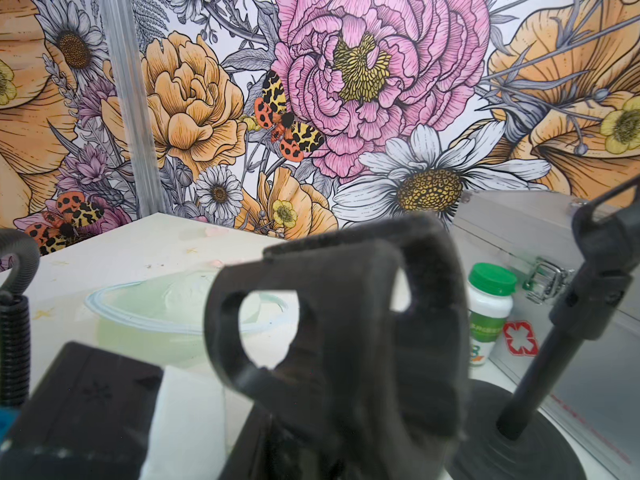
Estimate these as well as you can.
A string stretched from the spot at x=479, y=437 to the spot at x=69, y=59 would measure 0.770 m.
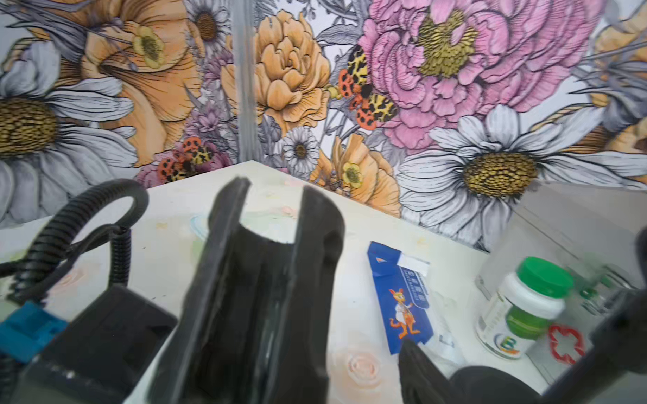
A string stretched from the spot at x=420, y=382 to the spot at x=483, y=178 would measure 0.465 m.
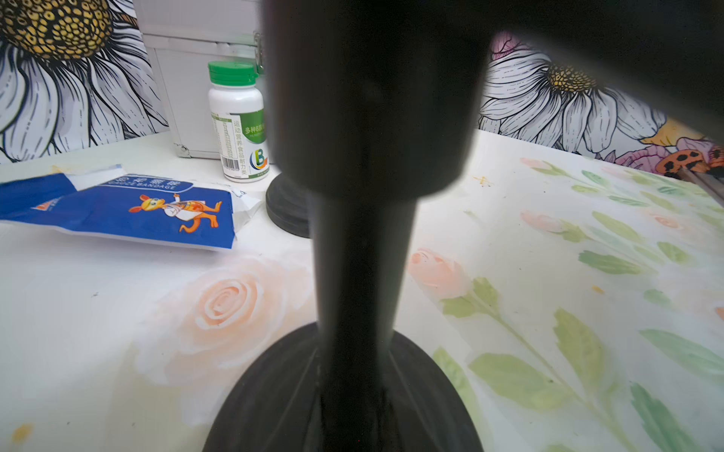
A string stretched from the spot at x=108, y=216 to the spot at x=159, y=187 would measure 0.036 m.
